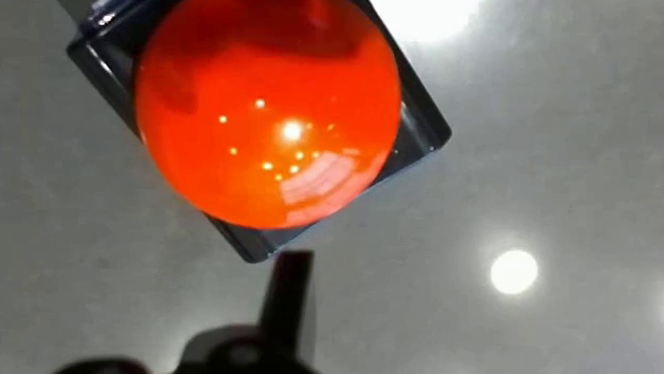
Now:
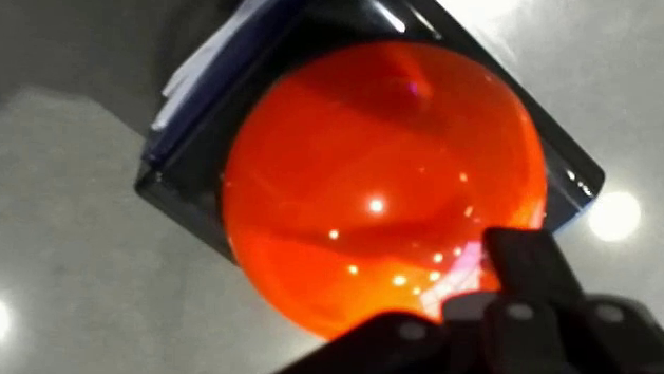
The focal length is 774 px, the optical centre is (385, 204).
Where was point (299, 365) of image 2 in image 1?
on the gripper
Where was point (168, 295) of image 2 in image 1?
[83, 182]
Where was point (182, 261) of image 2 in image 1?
[103, 155]
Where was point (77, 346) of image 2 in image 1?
out of view
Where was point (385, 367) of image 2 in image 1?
on the gripper
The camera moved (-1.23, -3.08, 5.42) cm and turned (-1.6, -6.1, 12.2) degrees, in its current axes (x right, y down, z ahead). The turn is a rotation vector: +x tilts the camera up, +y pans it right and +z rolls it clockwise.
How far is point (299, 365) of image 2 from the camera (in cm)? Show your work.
Same point in image 1: it moves with the camera, so can't triangulate
Depth ≈ 11.2 cm
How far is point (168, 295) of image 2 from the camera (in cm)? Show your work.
Same point in image 1: (83, 182)
Lens distortion: small
Corrected for the turn = (83, 182) rotated by (1.6, 6.1, -12.2) degrees = (174, 215)
Disparity in y = 215 − 295 = -80 px
Pixels from centre = 215 − 204 = 11 px
Depth = (focal length × move down − pixels from centre × move ahead) ÷ disparity = (774 × (-3.08) − 11 × 5.42) ÷ (-80) = (-2383.92 − 59.62) ÷ (-80) = -2443.54 ÷ (-80) = 30.5 cm
